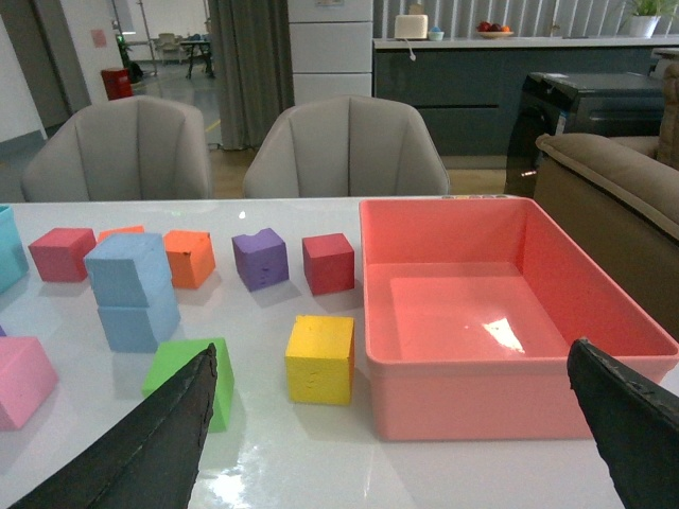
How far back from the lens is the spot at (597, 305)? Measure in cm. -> Approximately 43 cm.
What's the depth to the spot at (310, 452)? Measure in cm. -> Around 38 cm.
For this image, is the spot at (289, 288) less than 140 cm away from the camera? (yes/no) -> Yes
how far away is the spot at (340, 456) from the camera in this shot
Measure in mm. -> Roughly 372 mm.
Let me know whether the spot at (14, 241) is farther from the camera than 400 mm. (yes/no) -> Yes
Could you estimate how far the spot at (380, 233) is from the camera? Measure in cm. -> That's 63 cm.
